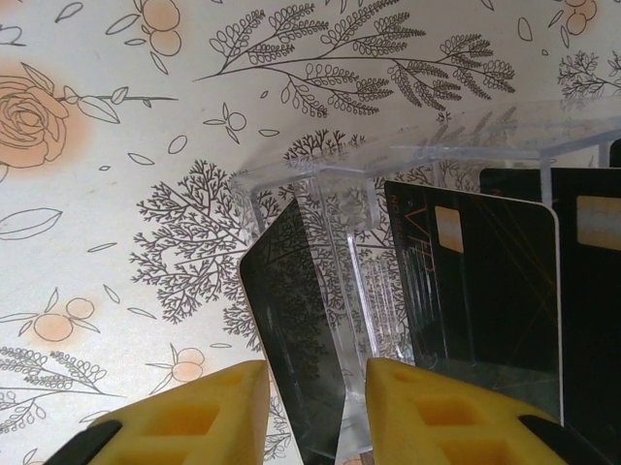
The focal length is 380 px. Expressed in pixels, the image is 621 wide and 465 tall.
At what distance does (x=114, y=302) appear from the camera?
0.425 feet

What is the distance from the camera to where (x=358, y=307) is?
151mm

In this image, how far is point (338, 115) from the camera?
0.423ft

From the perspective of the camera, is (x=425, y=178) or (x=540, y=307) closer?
(x=540, y=307)

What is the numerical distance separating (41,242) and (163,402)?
0.082m

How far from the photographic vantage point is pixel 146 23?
110 millimetres

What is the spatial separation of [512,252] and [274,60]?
9.0 centimetres

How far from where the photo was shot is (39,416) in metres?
0.135

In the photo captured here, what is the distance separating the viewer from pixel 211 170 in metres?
0.125

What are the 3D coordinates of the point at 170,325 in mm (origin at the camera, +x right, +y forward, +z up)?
(-52, 136, -34)

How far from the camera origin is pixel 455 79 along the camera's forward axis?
0.134m

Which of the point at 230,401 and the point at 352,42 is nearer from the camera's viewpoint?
the point at 230,401

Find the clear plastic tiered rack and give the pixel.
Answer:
[310, 184]

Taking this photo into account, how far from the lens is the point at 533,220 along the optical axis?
71 mm

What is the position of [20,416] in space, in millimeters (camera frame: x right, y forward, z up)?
(-104, 133, -65)

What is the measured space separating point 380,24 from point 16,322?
15.6 cm

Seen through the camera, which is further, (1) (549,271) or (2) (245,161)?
(2) (245,161)

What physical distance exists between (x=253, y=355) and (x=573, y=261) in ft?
0.364
